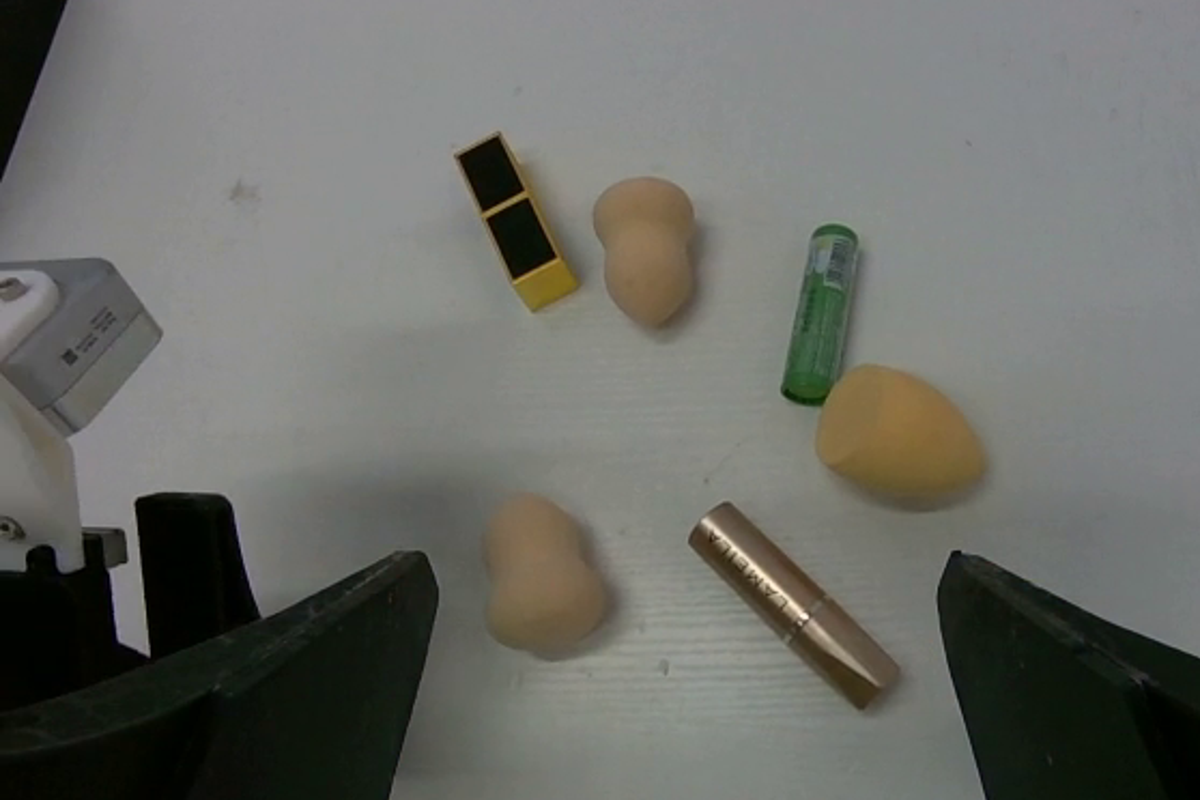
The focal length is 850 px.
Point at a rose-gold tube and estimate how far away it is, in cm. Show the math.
Location: (792, 605)
Endpoints: (705, 517), (883, 695)
Apparent span = sqrt((883 - 705)**2 + (695 - 517)**2) = 252 px
Real span ~ 7.9 cm
Depth = focal length * real span / apparent span = 850 * 7.9 / 252 = 26.6 cm
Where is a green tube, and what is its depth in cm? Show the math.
Location: (818, 315)
Endpoints: (806, 402), (841, 227)
Apparent span = sqrt((841 - 806)**2 + (402 - 227)**2) = 178 px
Real span ~ 6.7 cm
Depth = focal length * real span / apparent span = 850 * 6.7 / 178 = 32.0 cm
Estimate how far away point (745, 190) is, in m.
0.345
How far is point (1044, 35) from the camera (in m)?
0.342
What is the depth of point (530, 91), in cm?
38.5
